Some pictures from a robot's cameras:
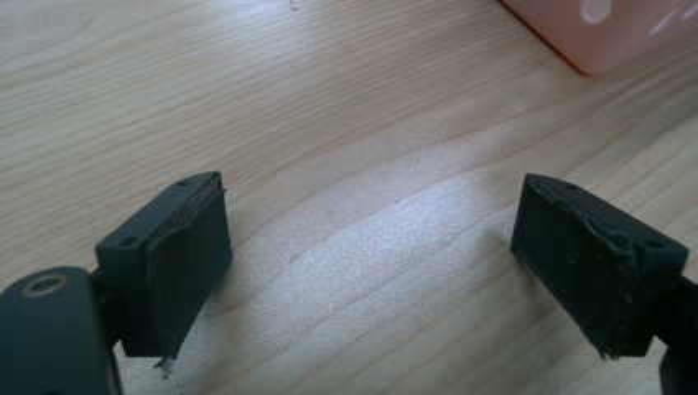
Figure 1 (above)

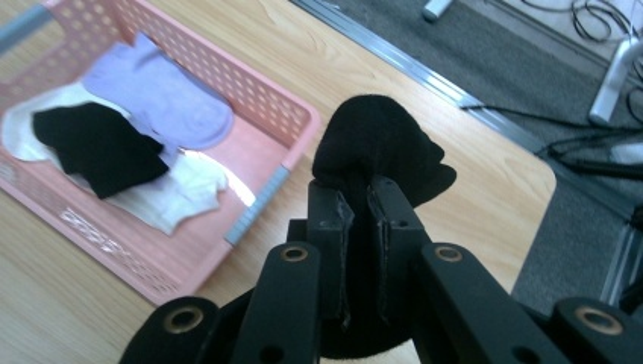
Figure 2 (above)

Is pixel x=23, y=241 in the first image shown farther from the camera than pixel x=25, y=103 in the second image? No
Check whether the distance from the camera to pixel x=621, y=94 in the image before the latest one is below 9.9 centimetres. No
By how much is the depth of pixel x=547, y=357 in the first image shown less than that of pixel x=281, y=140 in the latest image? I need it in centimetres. 29.2 centimetres
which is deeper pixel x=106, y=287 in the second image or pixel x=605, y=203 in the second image Pixel x=605, y=203 in the second image
